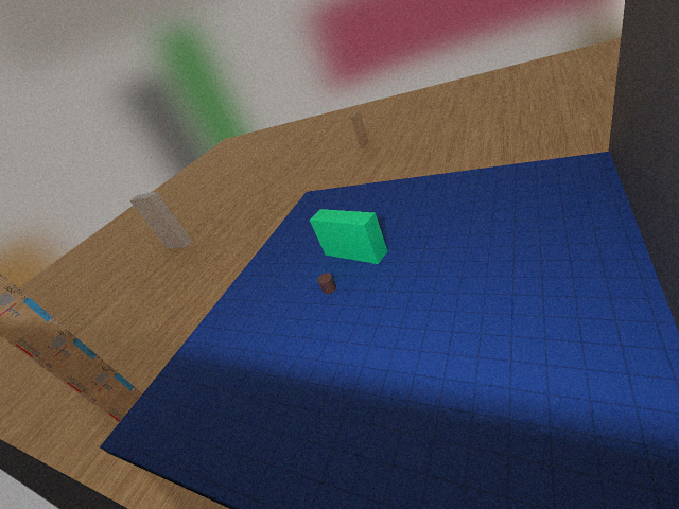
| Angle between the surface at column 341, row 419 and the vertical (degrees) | 90 |
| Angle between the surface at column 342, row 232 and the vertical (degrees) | 0 |
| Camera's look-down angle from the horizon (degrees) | 34 |
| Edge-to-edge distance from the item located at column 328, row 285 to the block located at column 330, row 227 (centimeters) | 9 |
